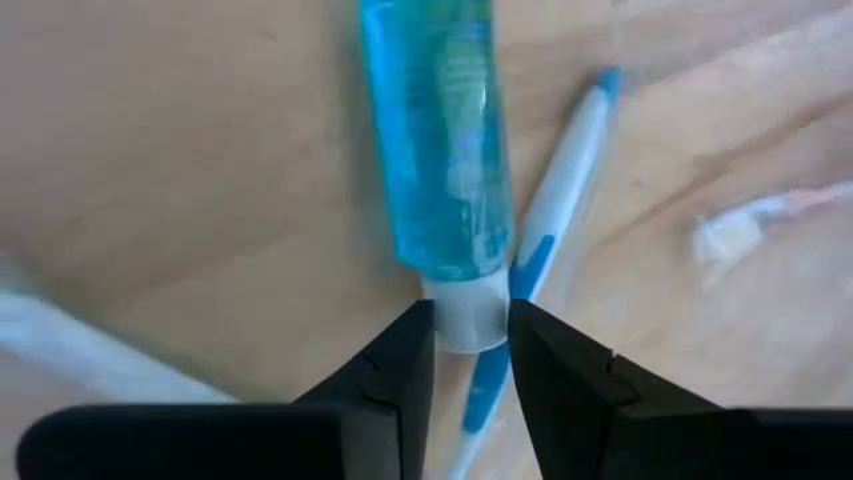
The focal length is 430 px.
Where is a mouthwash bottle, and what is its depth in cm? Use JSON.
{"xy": [428, 35], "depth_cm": 9.0}
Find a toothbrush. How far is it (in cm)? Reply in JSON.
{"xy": [555, 212], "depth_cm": 14.1}
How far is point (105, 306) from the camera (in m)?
0.091
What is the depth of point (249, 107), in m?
0.098
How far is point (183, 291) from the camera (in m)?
0.098
